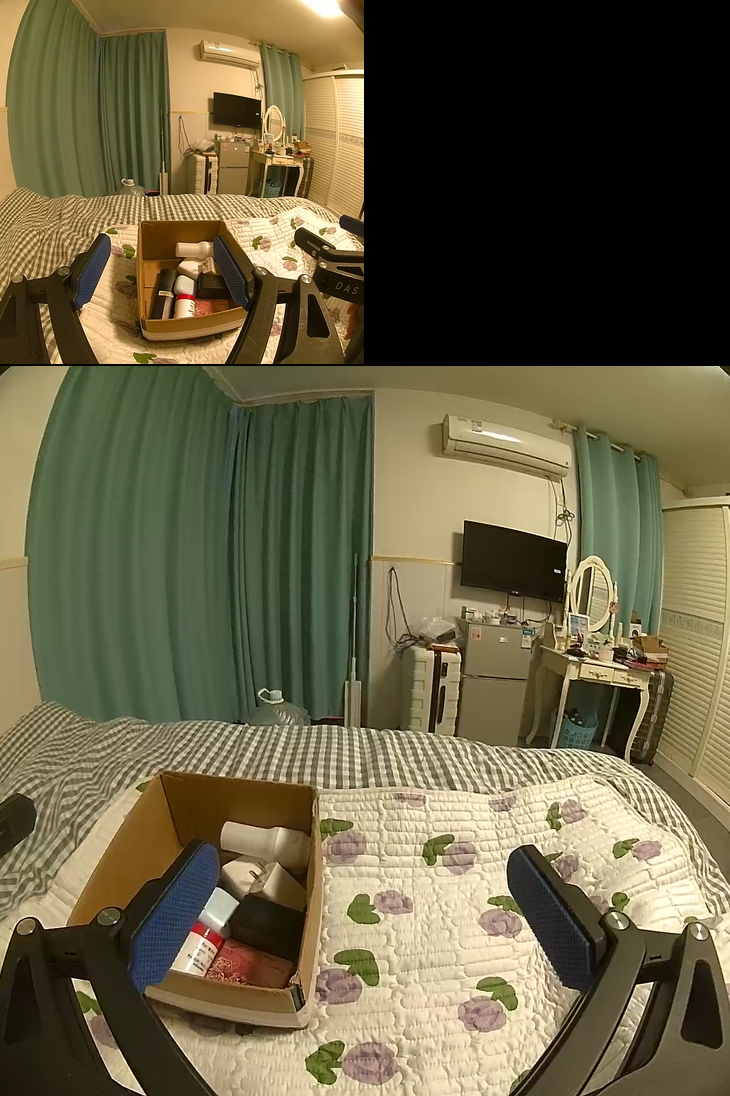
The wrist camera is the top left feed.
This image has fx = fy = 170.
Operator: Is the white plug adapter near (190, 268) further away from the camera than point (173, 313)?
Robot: Yes.
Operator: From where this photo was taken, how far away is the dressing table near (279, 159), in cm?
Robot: Approximately 189.5 centimeters.
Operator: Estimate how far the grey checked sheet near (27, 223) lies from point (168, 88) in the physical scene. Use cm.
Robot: Approximately 209.5 centimeters.
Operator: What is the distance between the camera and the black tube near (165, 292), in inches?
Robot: Approximately 10.6 inches.
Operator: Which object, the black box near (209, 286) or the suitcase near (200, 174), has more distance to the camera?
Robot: The suitcase.
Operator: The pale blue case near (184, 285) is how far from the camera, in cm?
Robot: Approximately 28.3 centimeters.
